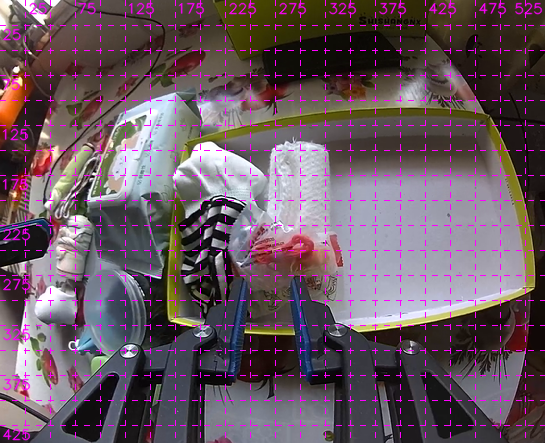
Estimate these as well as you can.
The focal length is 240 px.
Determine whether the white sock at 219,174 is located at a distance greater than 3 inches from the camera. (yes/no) Yes
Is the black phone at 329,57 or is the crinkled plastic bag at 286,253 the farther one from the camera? black phone
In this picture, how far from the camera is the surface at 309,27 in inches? 9.0
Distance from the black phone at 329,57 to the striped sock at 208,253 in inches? 9.7
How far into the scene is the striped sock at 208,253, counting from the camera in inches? 5.8
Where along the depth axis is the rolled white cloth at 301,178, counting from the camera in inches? 6.6
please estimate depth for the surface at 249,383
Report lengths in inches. 6.4
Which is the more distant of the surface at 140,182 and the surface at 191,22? surface at 191,22
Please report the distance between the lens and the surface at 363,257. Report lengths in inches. 6.5
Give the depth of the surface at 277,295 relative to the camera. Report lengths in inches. 5.6
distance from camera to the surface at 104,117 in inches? 12.9
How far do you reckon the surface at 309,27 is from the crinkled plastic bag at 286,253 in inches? 11.1
